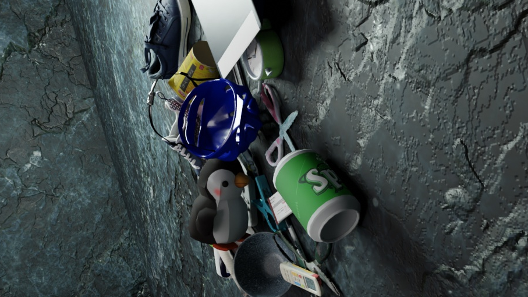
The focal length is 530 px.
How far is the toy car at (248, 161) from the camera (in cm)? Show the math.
Edge pixels: (242, 152), (256, 176)
Actual size ≈ 5.8 cm
Apparent size = √((256 - 242)² + (176 - 152)²) = 28 px
Distance = focal length × actual size / apparent size = 530 × 5.8 / 28 = 109.8 cm
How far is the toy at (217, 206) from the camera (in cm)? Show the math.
Edge pixels: (217, 159), (217, 244)
Actual size ≈ 17.7 cm
Apparent size = 244 - 159 = 85 px
Distance = focal length × actual size / apparent size = 530 × 17.7 / 85 = 110.4 cm
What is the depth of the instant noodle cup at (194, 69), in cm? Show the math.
Edge pixels: (168, 84), (212, 56)
Actual size ≈ 11.2 cm
Apparent size = √((212 - 168)² + (84 - 56)²) = 52 px
Distance = focal length × actual size / apparent size = 530 × 11.2 / 52 = 114.2 cm
